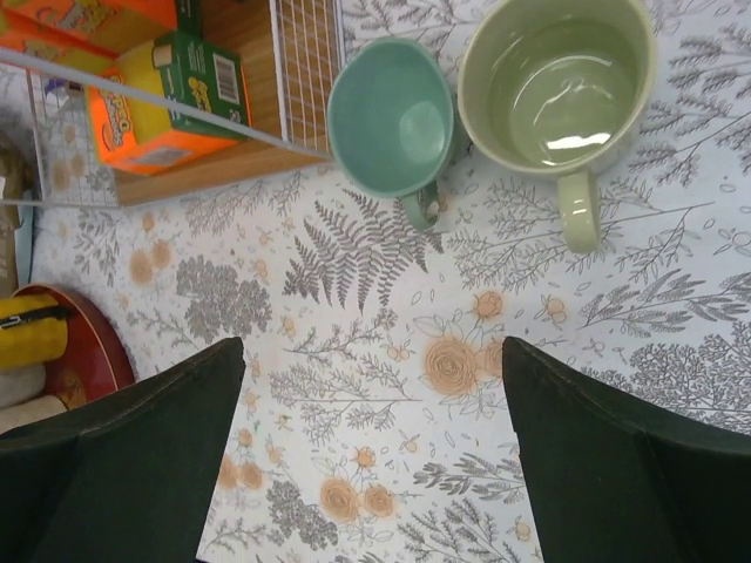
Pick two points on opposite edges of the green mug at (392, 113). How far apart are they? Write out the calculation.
Real span: about 9.1 cm
Endpoints: (375, 195), (409, 40)
Apparent span = sqrt((409 - 375)^2 + (195 - 40)^2) = 159 px
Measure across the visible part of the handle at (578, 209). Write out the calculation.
Real span: about 3.9 cm
Endpoints: (577, 173), (581, 252)
Apparent span = sqrt((581 - 577)^2 + (252 - 173)^2) = 79 px
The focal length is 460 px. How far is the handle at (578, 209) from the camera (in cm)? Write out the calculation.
Distance from the camera = focal length * real span / apparent span = 460 * 3.9 / 79 = 22.7 cm
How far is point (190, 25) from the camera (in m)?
0.395
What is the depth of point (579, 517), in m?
0.092
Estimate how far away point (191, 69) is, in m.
0.343
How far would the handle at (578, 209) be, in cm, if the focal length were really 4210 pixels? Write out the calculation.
Distance from the camera = focal length * real span / apparent span = 4210 * 3.9 / 79 = 207.8 cm
